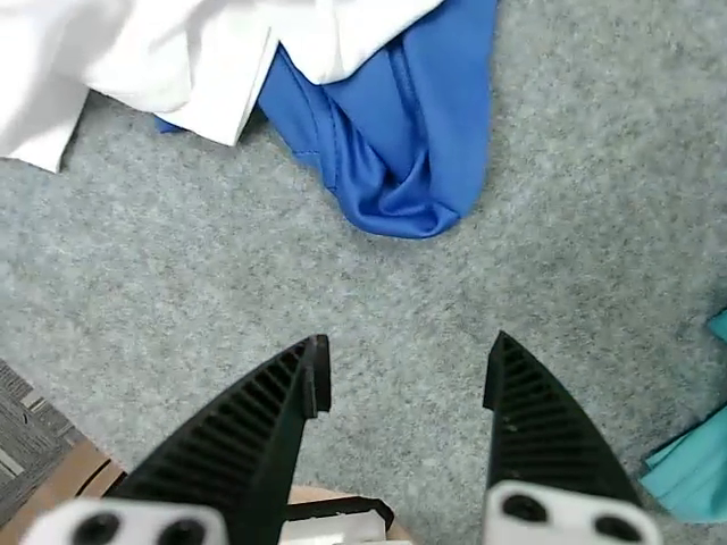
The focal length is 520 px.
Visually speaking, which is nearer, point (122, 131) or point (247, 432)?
point (247, 432)

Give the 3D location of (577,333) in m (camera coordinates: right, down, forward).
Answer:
(0.104, 0.031, 0.238)

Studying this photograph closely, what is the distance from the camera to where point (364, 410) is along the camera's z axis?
0.823 ft

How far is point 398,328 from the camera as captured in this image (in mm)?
239

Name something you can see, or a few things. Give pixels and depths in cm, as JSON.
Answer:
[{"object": "white shirt", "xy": [149, 47], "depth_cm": 20.7}, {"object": "teal shirt", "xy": [693, 466], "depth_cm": 24.4}, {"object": "bunched blue shirt", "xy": [398, 126], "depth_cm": 20.4}]

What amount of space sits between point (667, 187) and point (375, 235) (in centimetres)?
12.4

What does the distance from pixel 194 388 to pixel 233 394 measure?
0.519ft

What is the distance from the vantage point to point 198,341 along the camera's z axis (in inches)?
9.61

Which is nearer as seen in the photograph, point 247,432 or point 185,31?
point 247,432

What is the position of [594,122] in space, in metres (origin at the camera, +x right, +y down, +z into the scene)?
(0.099, -0.059, 0.211)

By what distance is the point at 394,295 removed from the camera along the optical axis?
234 millimetres

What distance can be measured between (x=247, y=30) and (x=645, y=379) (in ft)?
0.768

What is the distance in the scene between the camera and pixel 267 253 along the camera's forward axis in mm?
230

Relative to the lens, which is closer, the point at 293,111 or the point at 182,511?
the point at 182,511

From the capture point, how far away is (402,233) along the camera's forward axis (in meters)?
0.215

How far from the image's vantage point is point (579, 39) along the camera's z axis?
0.202 meters

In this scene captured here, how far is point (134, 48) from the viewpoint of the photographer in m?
0.208

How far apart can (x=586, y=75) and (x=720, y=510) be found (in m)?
0.210
